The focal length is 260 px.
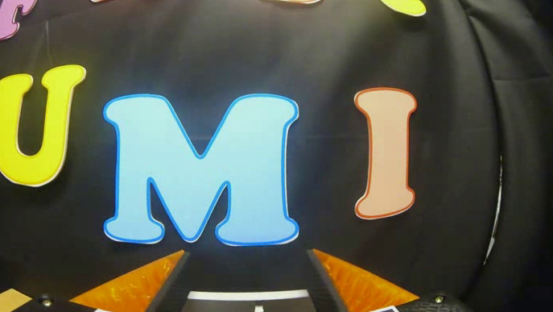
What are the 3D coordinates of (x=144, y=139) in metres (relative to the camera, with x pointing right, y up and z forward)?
(-0.225, 0.031, 0.394)

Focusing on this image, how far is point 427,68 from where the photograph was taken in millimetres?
519

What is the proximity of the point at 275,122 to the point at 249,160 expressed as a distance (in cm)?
8.8

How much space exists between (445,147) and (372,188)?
0.24 metres

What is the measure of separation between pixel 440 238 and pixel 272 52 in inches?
24.88

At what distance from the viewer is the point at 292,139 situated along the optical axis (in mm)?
447

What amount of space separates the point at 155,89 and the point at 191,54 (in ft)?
0.34

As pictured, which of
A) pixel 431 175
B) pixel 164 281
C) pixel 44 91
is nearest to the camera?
pixel 164 281

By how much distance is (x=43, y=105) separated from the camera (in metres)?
0.35

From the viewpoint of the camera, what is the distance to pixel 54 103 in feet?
1.18

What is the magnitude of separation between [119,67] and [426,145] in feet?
2.21

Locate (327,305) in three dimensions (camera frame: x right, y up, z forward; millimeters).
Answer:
(25, -76, 95)

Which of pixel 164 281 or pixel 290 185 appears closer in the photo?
pixel 164 281

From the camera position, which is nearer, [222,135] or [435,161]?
[222,135]

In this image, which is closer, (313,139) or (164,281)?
(164,281)

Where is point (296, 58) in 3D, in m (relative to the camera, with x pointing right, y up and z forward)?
(0.043, 0.211, 0.457)

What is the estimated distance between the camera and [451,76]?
0.53m

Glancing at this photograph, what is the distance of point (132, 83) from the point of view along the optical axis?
399mm

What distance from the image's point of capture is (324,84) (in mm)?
464

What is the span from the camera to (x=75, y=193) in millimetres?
370

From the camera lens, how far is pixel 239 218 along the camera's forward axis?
1.379 feet

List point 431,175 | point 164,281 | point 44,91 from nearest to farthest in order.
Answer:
point 164,281, point 44,91, point 431,175

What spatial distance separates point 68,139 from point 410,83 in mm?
735
